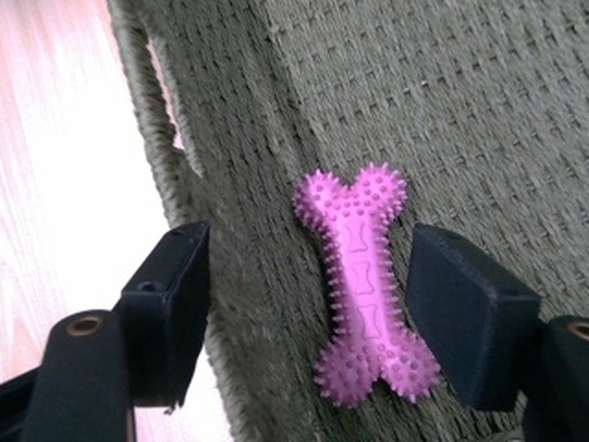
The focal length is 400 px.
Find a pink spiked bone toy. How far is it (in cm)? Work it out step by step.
Position in the image: (374, 348)
Endpoints: (354, 185), (377, 377)
Size in pixels = √((377 - 354)² + (377 - 185)²) = 193 px
Actual size ≈ 9.3 cm
Distance from the camera = focal length · actual size / size in pixels = 400 · 9.3 / 193 = 19.3 cm
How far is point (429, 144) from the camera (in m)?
0.229
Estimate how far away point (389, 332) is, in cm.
18.6
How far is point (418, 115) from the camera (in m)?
0.234
